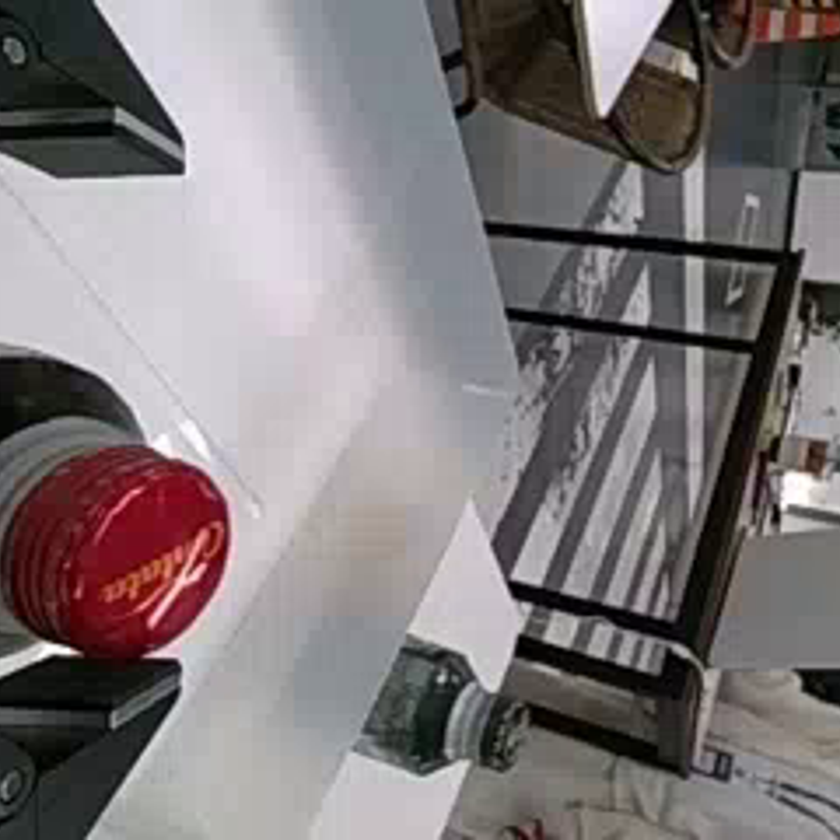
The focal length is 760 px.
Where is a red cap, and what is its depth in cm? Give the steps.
Location: (117, 537)
Opposite edges: (119, 449), (119, 656)
Span in pixels = 656 - 449 = 207 px
True span ~ 3.8 cm
Depth = focal length * true span / span in pixels = 760 * 3.8 / 207 = 14.0 cm
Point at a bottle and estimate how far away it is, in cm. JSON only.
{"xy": [64, 533], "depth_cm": 13.0}
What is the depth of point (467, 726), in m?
0.391
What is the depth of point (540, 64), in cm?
138.5
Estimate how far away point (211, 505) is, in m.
0.154
